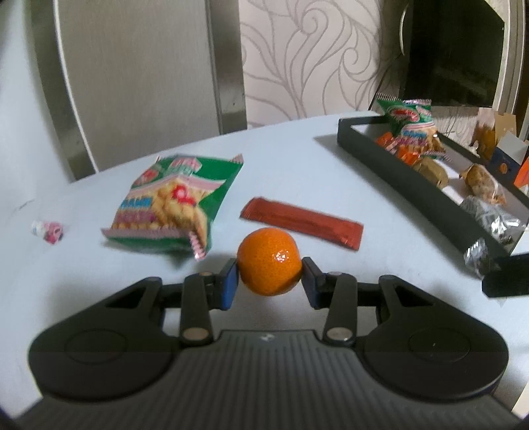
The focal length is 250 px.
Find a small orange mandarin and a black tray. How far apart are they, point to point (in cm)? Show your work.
Small orange mandarin: pixel (269, 261), depth ≈ 12.5 cm
Black tray: pixel (396, 172), depth ≈ 26.5 cm
Difference across the image ≈ 16.7 cm
Depth difference = 26.5 − 12.5 = 14.0 cm
Total distance = √(difference across the image² + depth difference²) = √(16.7² + 14.0²) = 21.8 cm
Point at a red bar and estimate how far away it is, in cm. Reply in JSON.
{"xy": [301, 223], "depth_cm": 22.7}
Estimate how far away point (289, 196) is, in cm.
27.4
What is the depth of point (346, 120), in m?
0.349
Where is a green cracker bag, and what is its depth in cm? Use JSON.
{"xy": [175, 198], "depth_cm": 17.7}
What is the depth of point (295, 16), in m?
0.424
